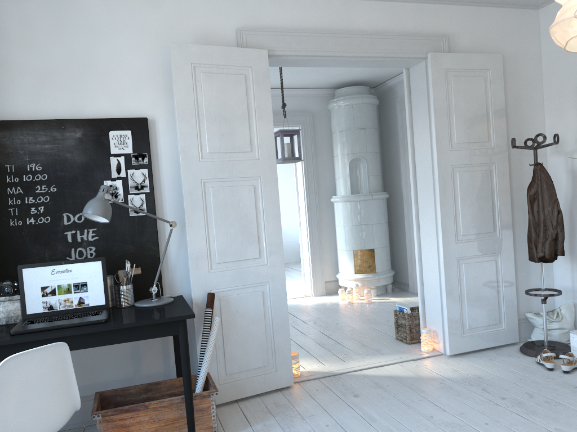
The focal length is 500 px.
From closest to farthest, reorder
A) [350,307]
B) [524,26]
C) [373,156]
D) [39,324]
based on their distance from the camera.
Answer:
[39,324] → [524,26] → [350,307] → [373,156]

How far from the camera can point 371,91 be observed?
6.97 metres

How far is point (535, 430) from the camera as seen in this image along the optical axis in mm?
2628

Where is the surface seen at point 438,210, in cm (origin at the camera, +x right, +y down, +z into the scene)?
(115, -12, 385)

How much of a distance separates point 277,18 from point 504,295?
276 centimetres

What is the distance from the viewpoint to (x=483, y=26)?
4.02 m

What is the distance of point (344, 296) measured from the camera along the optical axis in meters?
6.39

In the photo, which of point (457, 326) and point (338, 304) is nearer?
point (457, 326)

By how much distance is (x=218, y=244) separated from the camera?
3249 mm

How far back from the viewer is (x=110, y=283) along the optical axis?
2976 millimetres

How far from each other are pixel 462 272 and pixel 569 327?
3.22 ft

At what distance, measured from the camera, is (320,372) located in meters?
3.73

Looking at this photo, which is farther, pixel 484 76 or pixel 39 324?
pixel 484 76

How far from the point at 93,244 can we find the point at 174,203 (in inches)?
22.3

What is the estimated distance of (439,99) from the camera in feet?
12.5

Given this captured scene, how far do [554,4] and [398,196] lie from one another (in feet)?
10.4

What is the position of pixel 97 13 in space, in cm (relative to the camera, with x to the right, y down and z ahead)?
(-120, -133, 314)

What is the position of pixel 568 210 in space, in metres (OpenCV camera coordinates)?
(2.28, -0.12, 4.07)

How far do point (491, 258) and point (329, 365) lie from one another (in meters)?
1.54

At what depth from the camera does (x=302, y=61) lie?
11.9 ft

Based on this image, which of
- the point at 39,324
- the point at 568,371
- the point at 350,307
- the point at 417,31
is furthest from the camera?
the point at 350,307

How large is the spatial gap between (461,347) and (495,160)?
1.50 metres

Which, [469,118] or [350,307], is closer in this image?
[469,118]
